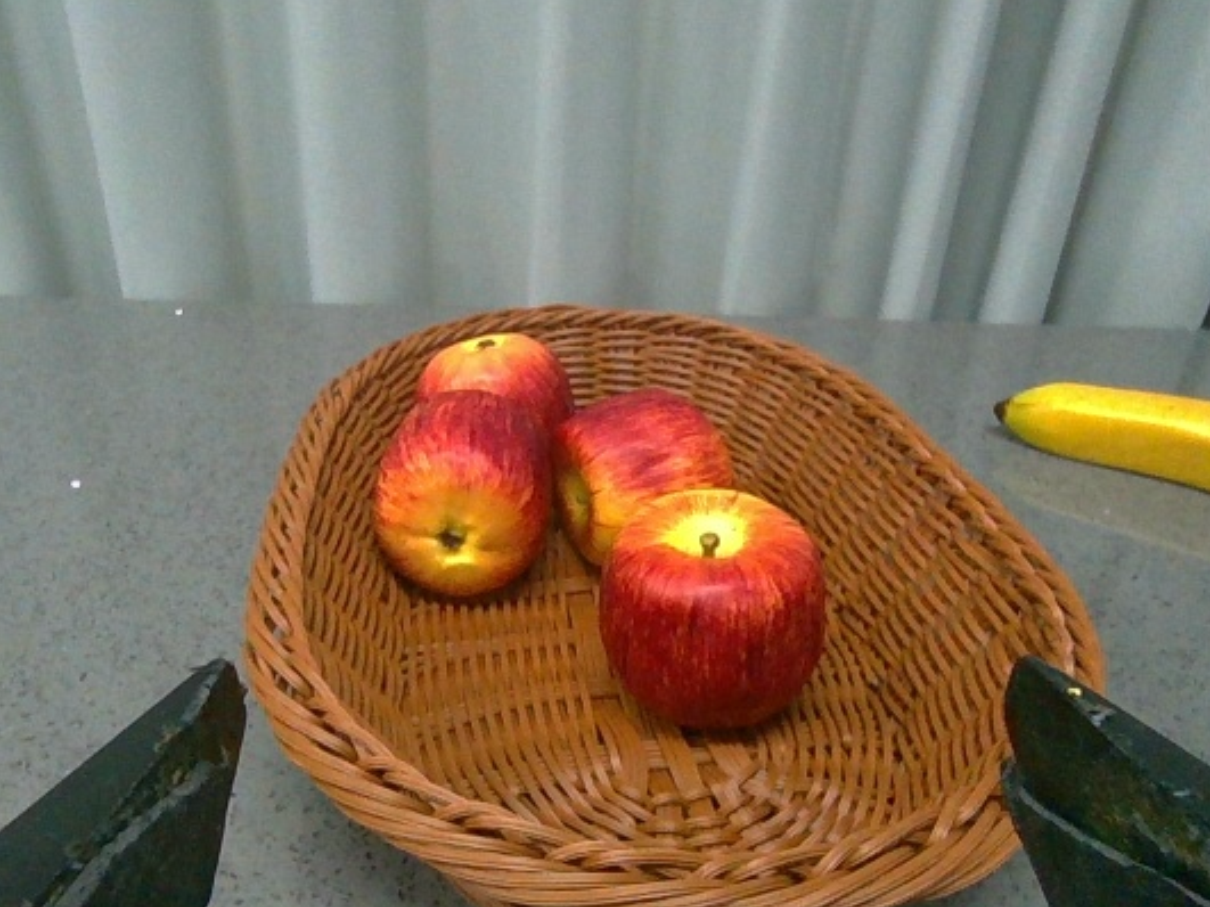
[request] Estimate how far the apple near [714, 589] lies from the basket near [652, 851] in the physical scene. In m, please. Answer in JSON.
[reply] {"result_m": 0.083}
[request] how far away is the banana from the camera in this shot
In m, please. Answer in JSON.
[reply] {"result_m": 0.439}
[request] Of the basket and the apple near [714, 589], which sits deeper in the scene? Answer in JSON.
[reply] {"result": "apple"}
